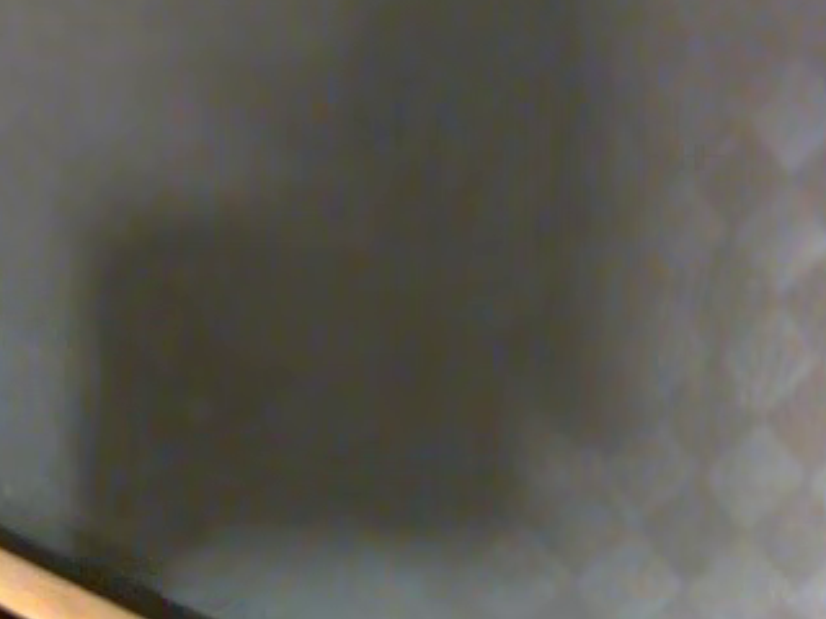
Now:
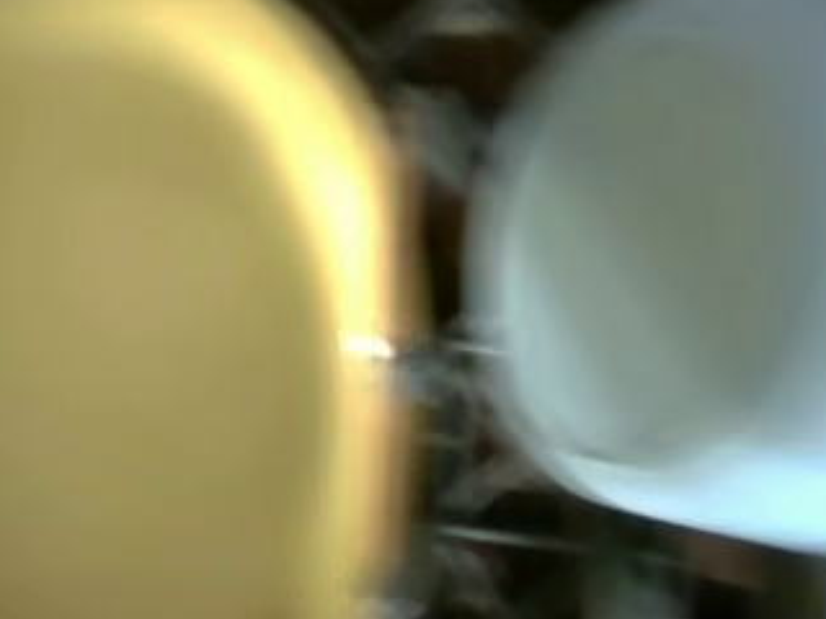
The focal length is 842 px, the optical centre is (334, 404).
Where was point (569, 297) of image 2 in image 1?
out of view
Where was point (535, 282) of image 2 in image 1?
out of view
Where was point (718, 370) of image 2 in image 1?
out of view
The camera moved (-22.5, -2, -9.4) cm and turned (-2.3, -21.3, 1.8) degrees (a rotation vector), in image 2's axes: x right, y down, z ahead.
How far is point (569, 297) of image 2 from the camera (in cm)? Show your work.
In image 1: out of view, so can't triangulate
Depth by eye ≈ 16.6 cm
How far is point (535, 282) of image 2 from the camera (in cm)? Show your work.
In image 1: out of view, so can't triangulate
Depth by eye ≈ 17.5 cm
